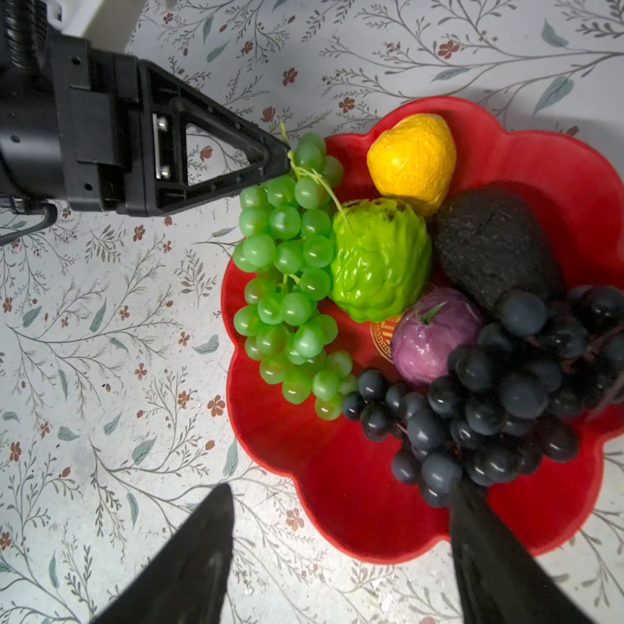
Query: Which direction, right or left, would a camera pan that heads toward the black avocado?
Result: Right
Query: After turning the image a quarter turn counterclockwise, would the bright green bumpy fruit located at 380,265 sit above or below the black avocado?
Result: Below
